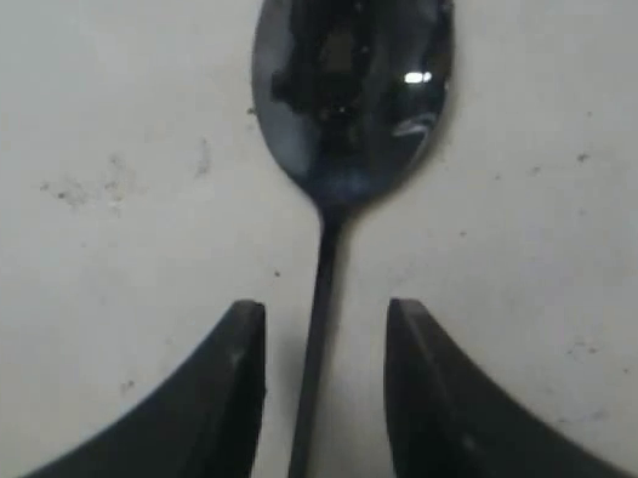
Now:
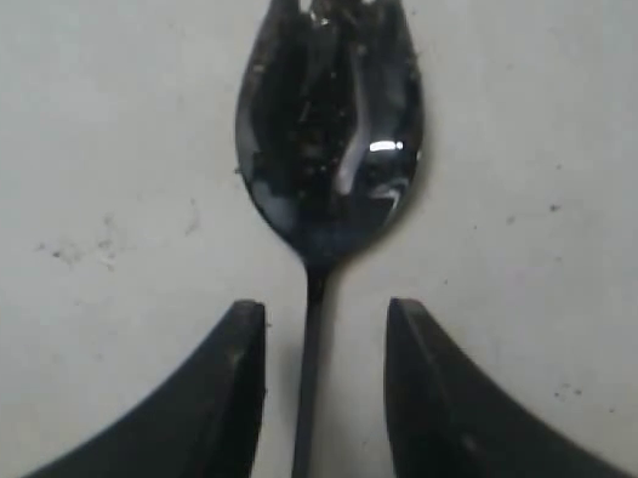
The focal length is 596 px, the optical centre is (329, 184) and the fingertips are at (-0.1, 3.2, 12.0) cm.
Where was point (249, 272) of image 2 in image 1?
[261, 225]
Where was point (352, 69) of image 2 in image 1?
out of view
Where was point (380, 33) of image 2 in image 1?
out of view
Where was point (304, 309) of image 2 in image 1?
[315, 267]
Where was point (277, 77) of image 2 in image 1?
[298, 7]
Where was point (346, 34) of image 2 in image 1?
out of view
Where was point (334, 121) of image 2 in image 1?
[356, 58]
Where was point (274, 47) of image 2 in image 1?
out of view
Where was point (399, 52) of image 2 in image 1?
out of view
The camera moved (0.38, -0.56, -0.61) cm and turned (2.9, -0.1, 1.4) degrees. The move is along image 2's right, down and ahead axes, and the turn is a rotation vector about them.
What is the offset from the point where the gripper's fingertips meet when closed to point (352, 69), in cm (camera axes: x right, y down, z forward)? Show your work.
Same point in image 1: out of view, so can't triangulate
Estimated depth ≈ 11.9 cm
Right of the camera = (x - centre x) × depth / focal length = (352 - 329) × 11.9 / 596 = 0.5 cm
Down from the camera = (y - centre y) × depth / focal length = (69 - 184) × 11.9 / 596 = -2.3 cm
Offset = (right, down, depth) - fingertips = (0.5, -2.3, 11.9) - (-0.1, 3.2, 12.0) = (0.6, -5.5, -0.1) cm
Between the fingers? no
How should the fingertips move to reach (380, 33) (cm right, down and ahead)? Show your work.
Same point in image 1: out of view, so can't triangulate
Estimated depth ≈ 11.7 cm
Right of the camera = (x - centre x) × depth / focal length = (380 - 329) × 11.7 / 596 = 1.0 cm
Down from the camera = (y - centre y) × depth / focal length = (33 - 184) × 11.7 / 596 = -3.0 cm
Offset = (right, down, depth) - fingertips = (1.0, -3.0, 11.7) - (-0.1, 3.2, 12.0) = (1.1, -6.2, -0.3) cm
Between the fingers? no
